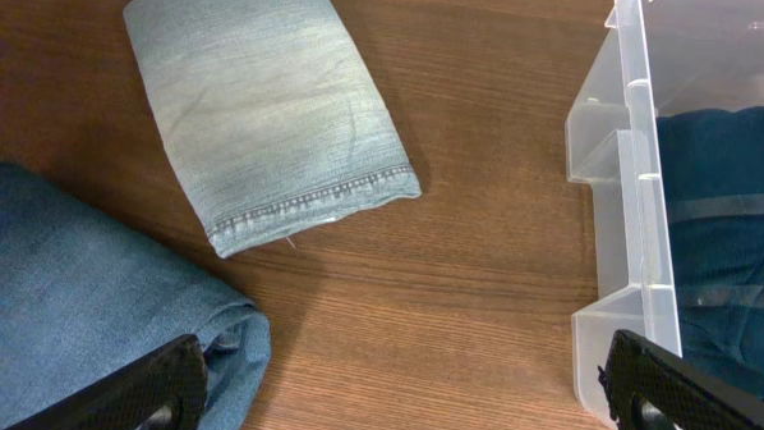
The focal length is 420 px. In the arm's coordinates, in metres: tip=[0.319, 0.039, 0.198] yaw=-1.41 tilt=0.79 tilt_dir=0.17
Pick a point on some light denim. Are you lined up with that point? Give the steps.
Light denim: pixel (288, 158)
Going straight down, the gripper lands at: (410, 355)
Offset right in the image ≈ -0.087 m
Offset up in the image ≈ 0.130 m
Image right, in the arm's axes = (cos(yaw), sin(yaw)) = (cos(-1.41), sin(-1.41)) = (0.160, -0.987)
Image up, in the arm's axes = (-sin(yaw), cos(yaw)) = (0.987, 0.160)
Move = offset right × image right + offset up × image up = -0.087 × (0.160, -0.987) + 0.130 × (0.987, 0.160) = (0.114, 0.107) m
Target = tip + move = (0.319, 0.039) + (0.114, 0.107) = (0.433, 0.146) m
Distance to move = √(0.114² + 0.107²) = 0.156 m
Lined up (within 0.02 m)? 0.156 ≥ 0.02, so no
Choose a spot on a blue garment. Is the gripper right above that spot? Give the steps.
Blue garment: pixel (104, 296)
Going straight down, the gripper lands at: (410, 355)
Offset right in the image ≈ -0.185 m
Offset up in the image ≈ 0.030 m
Image right, in the arm's axes = (cos(yaw), sin(yaw)) = (cos(-1.41), sin(-1.41)) = (0.160, -0.987)
Image up, in the arm's axes = (-sin(yaw), cos(yaw)) = (0.987, 0.160)
Move = offset right × image right + offset up × image up = -0.185 × (0.160, -0.987) + 0.030 × (0.987, 0.160) = (0.000, 0.187) m
Target = tip + move = (0.319, 0.039) + (0.000, 0.187) = (0.319, 0.226) m
Distance to move = √(0.000² + 0.187²) = 0.187 m
Lined up (within 0.02 m)? 0.187 ≥ 0.02, so no
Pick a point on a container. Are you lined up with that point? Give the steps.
Container: pixel (710, 42)
Going straight down, the gripper lands at: (410, 355)
Offset right in the image ≈ 0.202 m
Offset up in the image ≈ 0.200 m
Image right, in the arm's axes = (cos(yaw), sin(yaw)) = (cos(-1.41), sin(-1.41)) = (0.160, -0.987)
Image up, in the arm's axes = (-sin(yaw), cos(yaw)) = (0.987, 0.160)
Move = offset right × image right + offset up × image up = 0.202 × (0.160, -0.987) + 0.200 × (0.987, 0.160) = (0.230, -0.167) m
Target = tip + move = (0.319, 0.039) + (0.230, -0.167) = (0.549, -0.128) m
Distance to move = √(0.230² + (-0.167)²) = 0.284 m
Lined up (within 0.02 m)? 0.284 ≥ 0.02, so no
